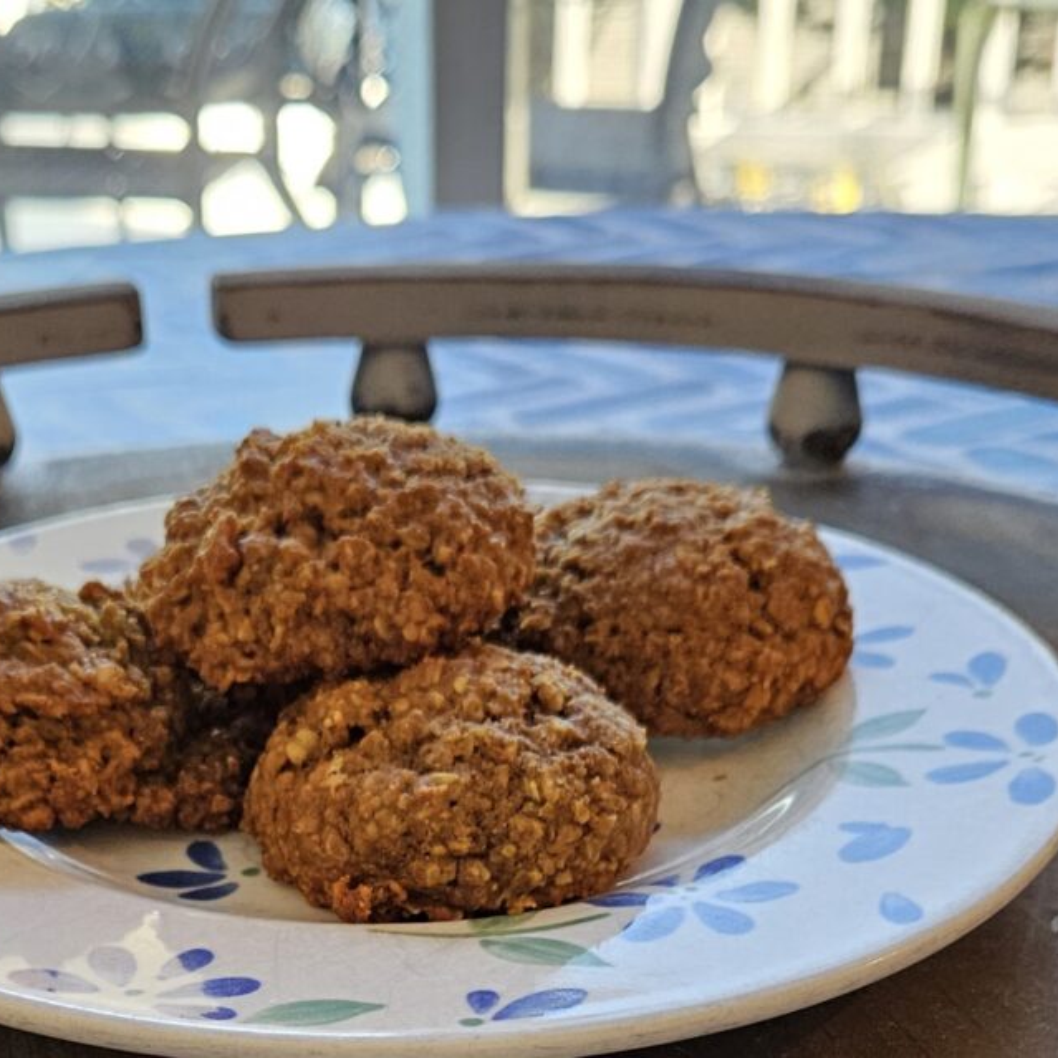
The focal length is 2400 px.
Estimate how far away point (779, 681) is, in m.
0.42
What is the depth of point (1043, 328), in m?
0.54
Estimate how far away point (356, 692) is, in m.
0.38
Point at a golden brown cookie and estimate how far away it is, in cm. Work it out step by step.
Position in the image: (452, 788)
Opposite edges: (247, 808), (654, 772)
Size in pixels = √((654 − 247)² + (808 − 772)²) = 409 px
Real size ≈ 6.3 cm
Depth = focal length × real size / size in pixels = 2400 × 6.3 / 409 = 37.0 cm
